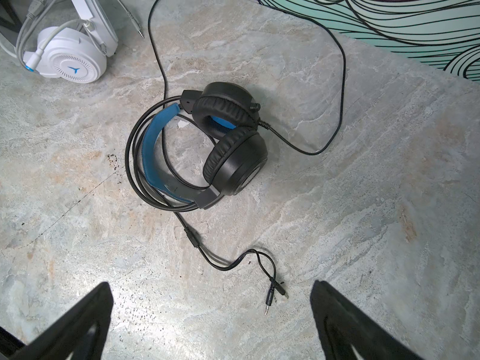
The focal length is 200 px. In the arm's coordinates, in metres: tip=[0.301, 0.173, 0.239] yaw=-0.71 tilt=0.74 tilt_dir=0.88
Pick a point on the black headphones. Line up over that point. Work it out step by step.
Black headphones: at (226, 140)
Going straight down, the gripper lands at: (212, 253)
Error right in the picture: about 0.020 m
Error up in the picture: about 0.135 m
Picture right, in the arm's axes = (cos(yaw), sin(yaw)) = (cos(-0.71), sin(-0.71)) = (0.758, -0.652)
Picture up, in the arm's axes = (-sin(yaw), cos(yaw)) = (0.652, 0.758)
Move = error right * picture right + error up * picture up = 0.020 * (0.758, -0.652) + 0.135 * (0.652, 0.758) = (0.103, 0.089) m
New position = tip + move = (0.301, 0.173) + (0.103, 0.089) = (0.404, 0.262) m
Length of the move = sqrt(0.103^2 + 0.089^2) = 0.136 m
Lined up before the move (within 0.02 m)? 0.136 >= 0.02, so no
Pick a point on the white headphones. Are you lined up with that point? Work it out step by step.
White headphones: at (64, 59)
Going straight down, the gripper lands at: (212, 253)
Error right in the picture: about -0.249 m
Error up in the picture: about 0.299 m
Picture right, in the arm's axes = (cos(yaw), sin(yaw)) = (cos(-0.71), sin(-0.71)) = (0.758, -0.652)
Picture up, in the arm's axes = (-sin(yaw), cos(yaw)) = (0.652, 0.758)
Move = error right * picture right + error up * picture up = -0.249 * (0.758, -0.652) + 0.299 * (0.652, 0.758) = (0.006, 0.389) m
New position = tip + move = (0.301, 0.173) + (0.006, 0.389) = (0.307, 0.562) m
Length of the move = sqrt(0.006^2 + 0.389^2) = 0.389 m
Lined up (within 0.02 m)? 0.389 >= 0.02, so no
